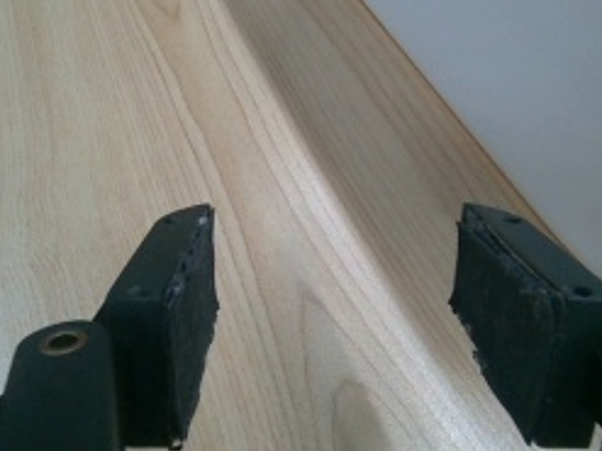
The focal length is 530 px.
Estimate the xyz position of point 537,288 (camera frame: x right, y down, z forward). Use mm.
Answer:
(34, 9, 76)

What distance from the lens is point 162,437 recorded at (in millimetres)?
75

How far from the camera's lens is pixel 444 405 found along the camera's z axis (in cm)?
14.9

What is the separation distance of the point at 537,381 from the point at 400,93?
5.88 inches

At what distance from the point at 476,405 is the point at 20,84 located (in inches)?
8.01

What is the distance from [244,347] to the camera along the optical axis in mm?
157

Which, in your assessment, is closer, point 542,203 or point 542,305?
point 542,305

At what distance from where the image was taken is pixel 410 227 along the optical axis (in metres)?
0.177

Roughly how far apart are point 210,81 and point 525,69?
4.57 inches

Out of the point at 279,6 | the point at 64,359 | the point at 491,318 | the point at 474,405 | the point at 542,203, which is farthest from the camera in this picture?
the point at 279,6

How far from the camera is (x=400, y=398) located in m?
0.150

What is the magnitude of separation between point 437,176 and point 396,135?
0.074 ft

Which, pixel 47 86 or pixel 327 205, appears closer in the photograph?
pixel 327 205

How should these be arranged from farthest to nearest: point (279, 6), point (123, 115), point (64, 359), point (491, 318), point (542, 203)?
1. point (279, 6)
2. point (123, 115)
3. point (542, 203)
4. point (491, 318)
5. point (64, 359)

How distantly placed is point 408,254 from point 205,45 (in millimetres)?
123

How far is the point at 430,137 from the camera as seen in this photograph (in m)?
0.196

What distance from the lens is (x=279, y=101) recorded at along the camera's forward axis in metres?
0.204

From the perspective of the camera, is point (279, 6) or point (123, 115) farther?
point (279, 6)

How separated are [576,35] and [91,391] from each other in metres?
0.137

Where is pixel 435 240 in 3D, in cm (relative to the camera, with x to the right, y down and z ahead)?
(4.4, 0.5, 17.4)

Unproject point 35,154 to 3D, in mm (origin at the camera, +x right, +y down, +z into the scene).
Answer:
(-98, -26, 192)

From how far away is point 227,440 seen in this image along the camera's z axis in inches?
5.70

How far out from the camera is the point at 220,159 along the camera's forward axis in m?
0.191
